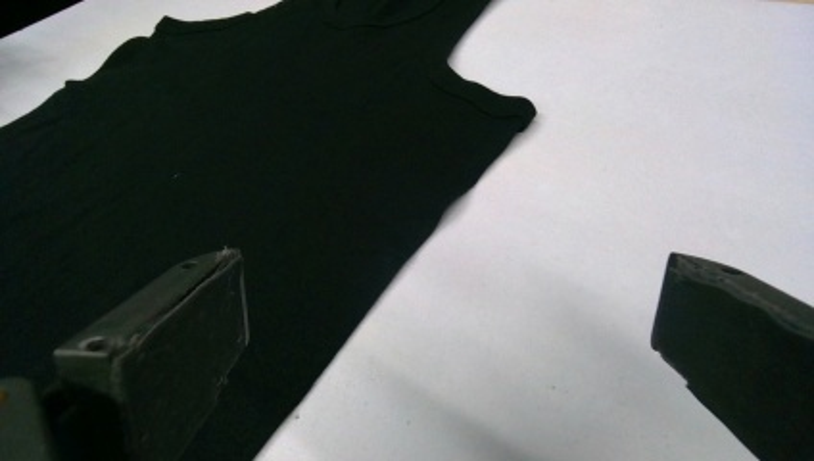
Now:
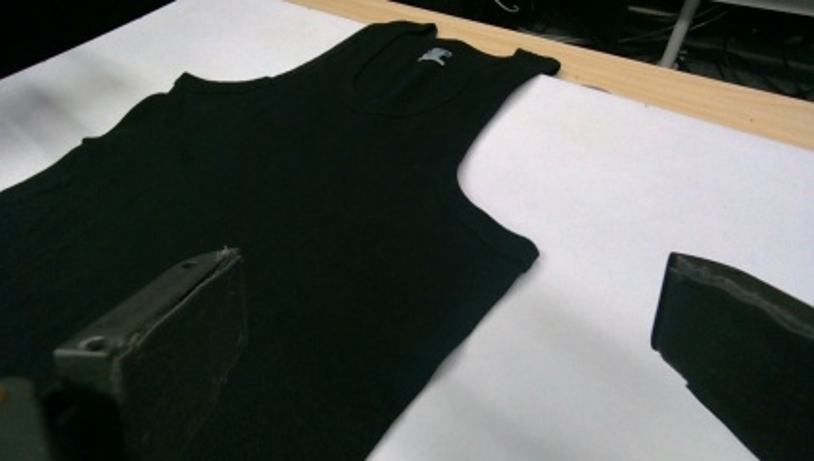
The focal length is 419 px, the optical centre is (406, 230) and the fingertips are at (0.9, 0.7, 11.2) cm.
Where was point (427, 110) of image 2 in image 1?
[412, 17]
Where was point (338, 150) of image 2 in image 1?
[326, 59]
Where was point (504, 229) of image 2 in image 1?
[499, 95]
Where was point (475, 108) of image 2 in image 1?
[461, 9]
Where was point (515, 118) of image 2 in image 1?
[505, 10]
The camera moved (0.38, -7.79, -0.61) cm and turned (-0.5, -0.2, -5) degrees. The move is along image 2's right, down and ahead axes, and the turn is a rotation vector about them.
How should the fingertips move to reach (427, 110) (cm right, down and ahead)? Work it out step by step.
Same point in image 1: (412, 17)
Lens distortion: small
Without the rotation = (412, 17) rotated by (0.5, 0.2, 5) degrees = (432, 14)
Disparity in y = 14 - 110 = -96 px
Pixels from centre = 14 - 230 = -216 px
Depth = (focal length · move down - pixels from centre · move ahead) / disparity = (419 · (-7.79) - (-216) · (-0.61)) / (-96) = (-3264.01 - 131.76) / (-96) = -3395.77 / (-96) = 35.4 cm
Right of the camera = (x - centre x) · depth / focal length = (427 - 406) · 35.4 / 419 = 1.8 cm
Down from the camera = (y - centre y) · depth / focal length = (110 - 230) · 35.4 / 419 = -10.1 cm
From the fingertips = (right, down, depth) - fingertips = (1.8, -10.1, 35.4) - (0.9, 0.7, 11.2) = (0.9, -10.8, 24.2) cm
Between the fingers? no
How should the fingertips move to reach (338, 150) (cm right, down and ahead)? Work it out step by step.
Same point in image 1: (326, 59)
Lens distortion: small
Without the rotation = (326, 59) rotated by (0.5, 0.2, 5) degrees = (343, 49)
Disparity in y = 49 - 150 = -101 px
Pixels from centre = 49 - 230 = -181 px
Depth = (focal length · move down - pixels from centre · move ahead) / disparity = (419 · (-7.79) - (-181) · (-0.61)) / (-101) = (-3264.01 - 110.41) / (-101) = -3374.42 / (-101) = 33.4 cm
Right of the camera = (x - centre x) · depth / focal length = (338 - 406) · 33.4 / 419 = -5.4 cm
Down from the camera = (y - centre y) · depth / focal length = (150 - 230) · 33.4 / 419 = -6.4 cm
From the fingertips = (right, down, depth) - fingertips = (-5.4, -6.4, 33.4) - (0.9, 0.7, 11.2) = (-6.3, -7.1, 22.2) cm
Between the fingers? no
